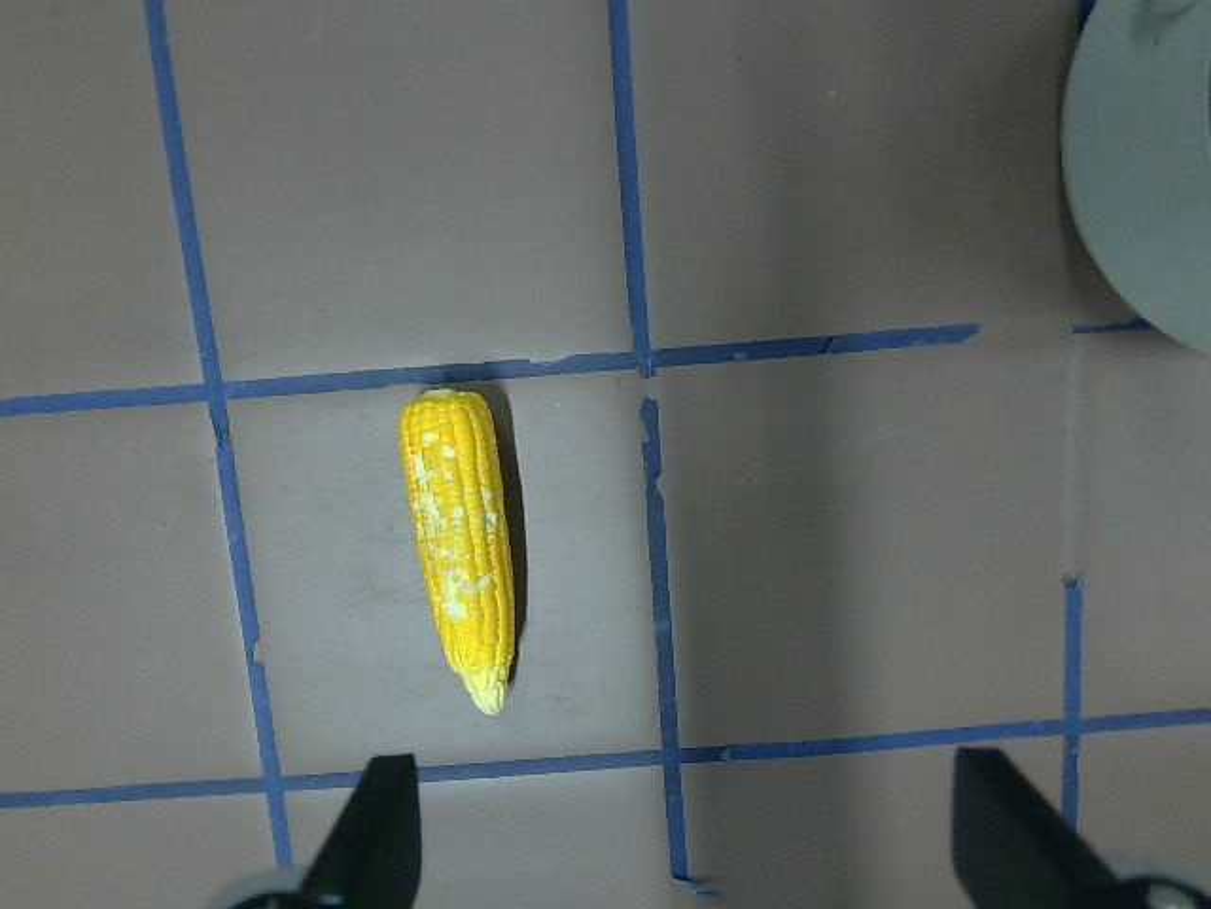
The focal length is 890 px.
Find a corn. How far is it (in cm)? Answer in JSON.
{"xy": [447, 436], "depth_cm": 44.1}
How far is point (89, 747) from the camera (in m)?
0.518
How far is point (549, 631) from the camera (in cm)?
50.6
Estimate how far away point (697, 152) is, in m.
0.456
